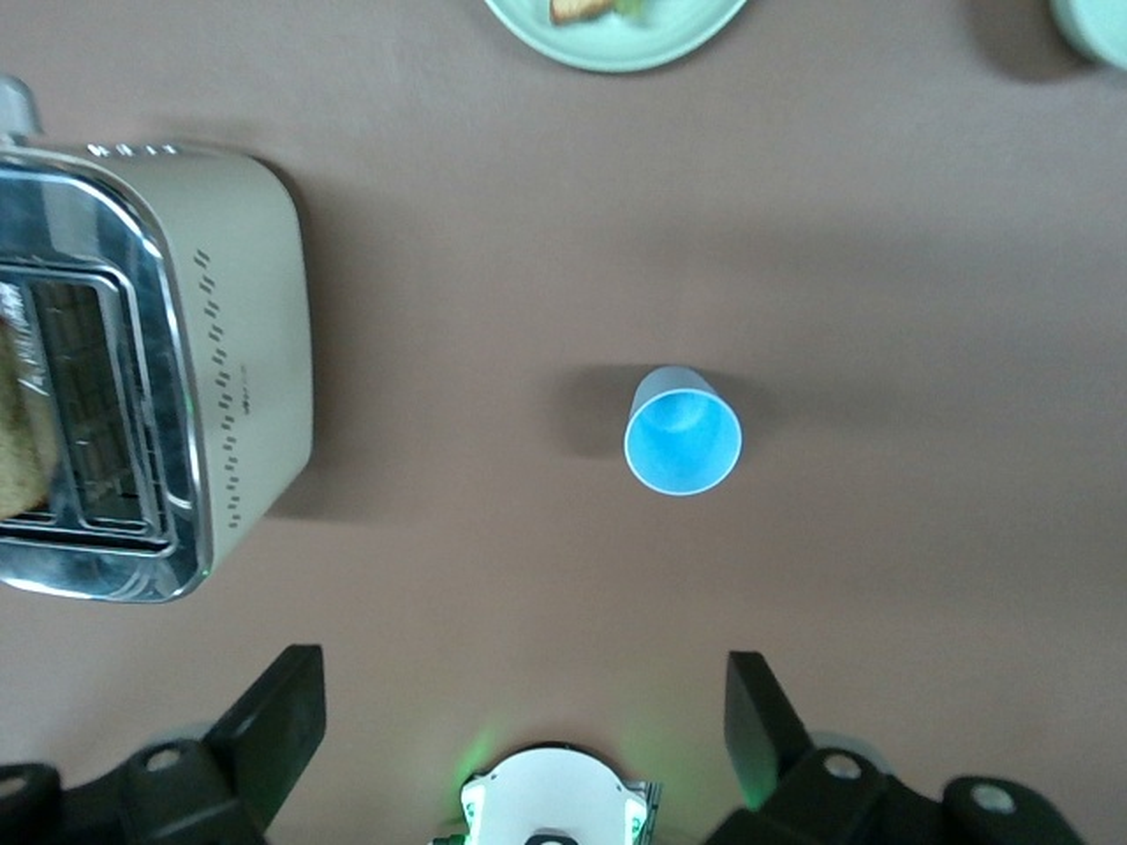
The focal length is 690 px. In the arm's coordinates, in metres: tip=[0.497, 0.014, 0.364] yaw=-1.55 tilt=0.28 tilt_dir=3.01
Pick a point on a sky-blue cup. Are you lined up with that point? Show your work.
Sky-blue cup: pixel (682, 440)
Where the gripper would land: (575, 337)
Gap right in the picture ≈ 0.080 m
Gap up in the picture ≈ -0.074 m
Picture right, in the arm's axes = (cos(yaw), sin(yaw)) = (cos(-1.55), sin(-1.55)) = (0.021, -1.000)
Picture up, in the arm's axes = (-sin(yaw), cos(yaw)) = (1.000, 0.021)
Move = gap right × picture right + gap up × picture up = 0.080 × (0.021, -1.000) + (-0.074) × (1.000, 0.021) = (-0.072, -0.082) m
Goal = tip + move = (0.497, 0.014) + (-0.072, -0.082) = (0.425, -0.068) m
Distance to move = √((-0.072)² + (-0.082)²) = 0.109 m
Lined up (within 0.02 m)? 0.109 ≥ 0.02, so no
